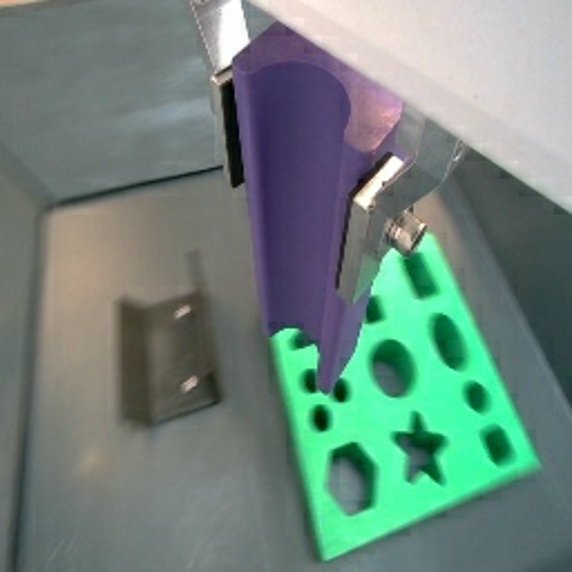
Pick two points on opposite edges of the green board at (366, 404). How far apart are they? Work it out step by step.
True span ≈ 23.0 cm
Opposite edges: (294, 438), (485, 351)
Span in the image = √((485 − 294)² + (438 − 351)²) = 210 px
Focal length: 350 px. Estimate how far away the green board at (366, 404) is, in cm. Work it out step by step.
Distance from the camera = focal length × true span / span in the image = 350 × 23.0 / 210 = 38.3 cm
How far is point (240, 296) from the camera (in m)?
0.476
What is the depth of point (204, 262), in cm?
49.6
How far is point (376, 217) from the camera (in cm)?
11.2
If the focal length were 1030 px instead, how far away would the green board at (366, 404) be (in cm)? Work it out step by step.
Distance from the camera = focal length × true span / span in the image = 1030 × 23.0 / 210 = 112.8 cm
